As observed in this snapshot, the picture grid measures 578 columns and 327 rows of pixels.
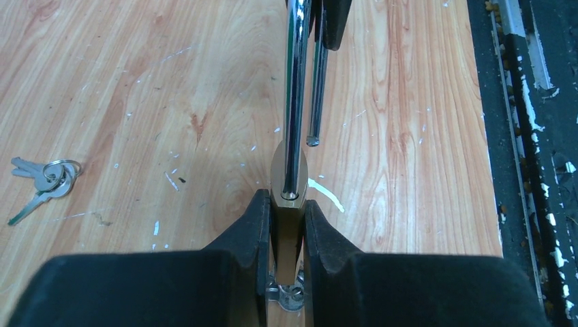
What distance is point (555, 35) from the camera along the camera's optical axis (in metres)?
0.238

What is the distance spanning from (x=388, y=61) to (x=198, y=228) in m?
0.184

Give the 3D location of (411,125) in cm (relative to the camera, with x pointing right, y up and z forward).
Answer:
(8.3, 2.9, 20.7)

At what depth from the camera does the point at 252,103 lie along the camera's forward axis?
214mm

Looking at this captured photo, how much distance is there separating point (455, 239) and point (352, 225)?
63mm

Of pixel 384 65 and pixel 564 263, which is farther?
pixel 384 65

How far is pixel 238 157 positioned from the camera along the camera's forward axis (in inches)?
7.80

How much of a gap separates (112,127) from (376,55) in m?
0.204

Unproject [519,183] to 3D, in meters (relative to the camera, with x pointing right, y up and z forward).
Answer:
(0.160, -0.012, 0.207)

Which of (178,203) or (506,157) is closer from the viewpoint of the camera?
(178,203)

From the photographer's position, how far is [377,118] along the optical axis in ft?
0.687

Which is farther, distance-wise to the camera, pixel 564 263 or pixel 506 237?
pixel 506 237

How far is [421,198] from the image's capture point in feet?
0.615

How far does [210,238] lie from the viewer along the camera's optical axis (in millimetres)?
178

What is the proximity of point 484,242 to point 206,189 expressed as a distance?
175 mm

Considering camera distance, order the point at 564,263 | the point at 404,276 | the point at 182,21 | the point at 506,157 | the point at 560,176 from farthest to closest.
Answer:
the point at 182,21 > the point at 506,157 > the point at 560,176 > the point at 564,263 > the point at 404,276

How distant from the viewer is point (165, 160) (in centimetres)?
19.7

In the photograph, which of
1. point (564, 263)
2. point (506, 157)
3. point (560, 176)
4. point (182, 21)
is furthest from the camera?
point (182, 21)

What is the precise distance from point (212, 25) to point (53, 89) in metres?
0.130

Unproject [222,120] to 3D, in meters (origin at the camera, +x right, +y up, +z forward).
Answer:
(-0.051, 0.033, 0.209)

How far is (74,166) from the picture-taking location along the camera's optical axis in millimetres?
194

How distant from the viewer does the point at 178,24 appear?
24.4cm

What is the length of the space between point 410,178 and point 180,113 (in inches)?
6.53
